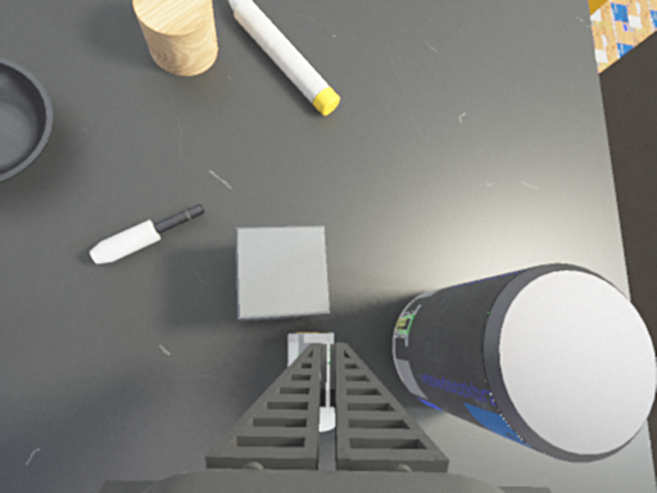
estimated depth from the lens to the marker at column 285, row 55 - 262 millimeters
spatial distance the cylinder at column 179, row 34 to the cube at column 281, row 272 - 149 millimeters
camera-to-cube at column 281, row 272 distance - 201 millimeters
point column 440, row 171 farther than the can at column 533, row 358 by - 135 millimeters
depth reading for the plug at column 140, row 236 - 225 millimeters
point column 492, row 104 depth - 301 millimeters
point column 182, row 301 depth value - 233 millimeters
